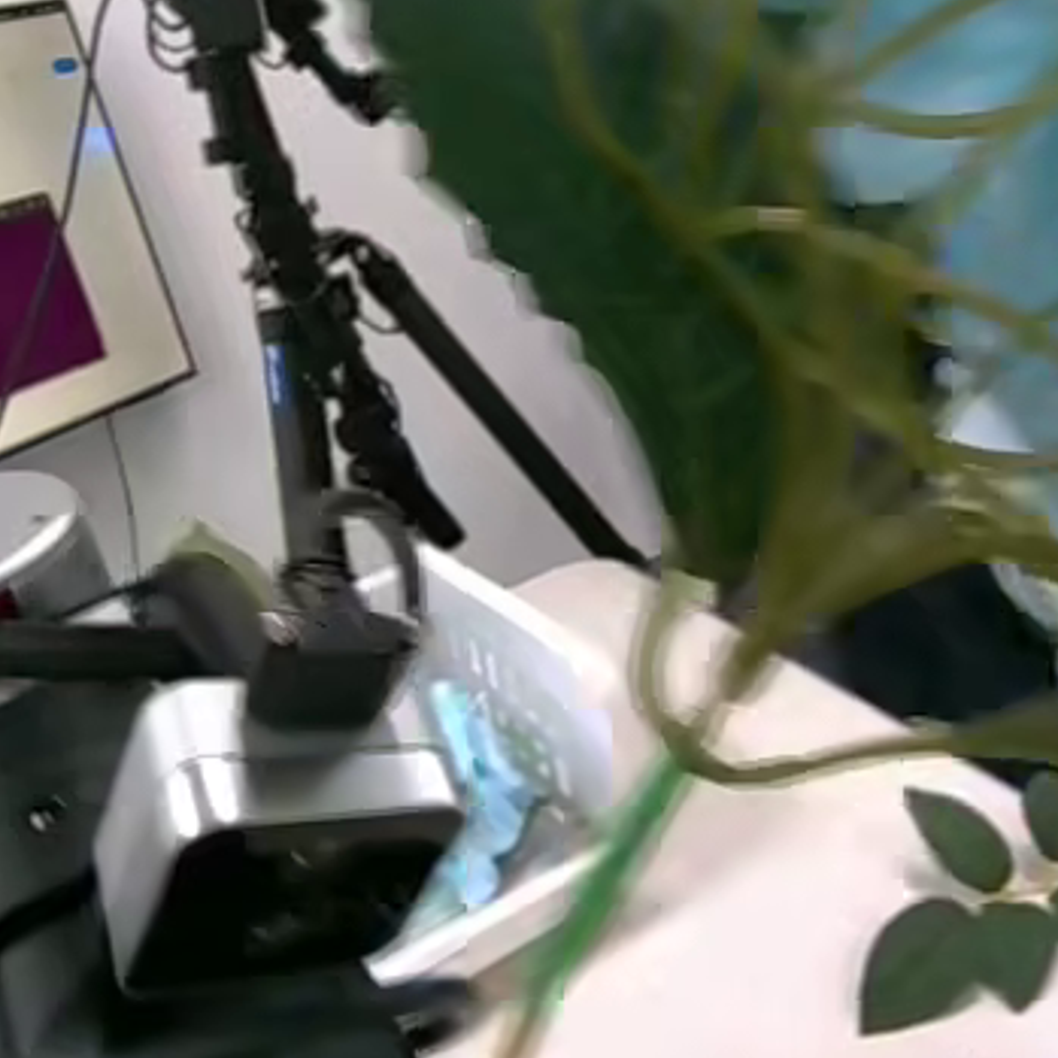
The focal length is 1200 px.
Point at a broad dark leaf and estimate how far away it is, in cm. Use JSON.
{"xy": [932, 956], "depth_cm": 51.1}
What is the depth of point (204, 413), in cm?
215.3
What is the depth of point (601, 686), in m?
0.594
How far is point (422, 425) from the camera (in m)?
2.193
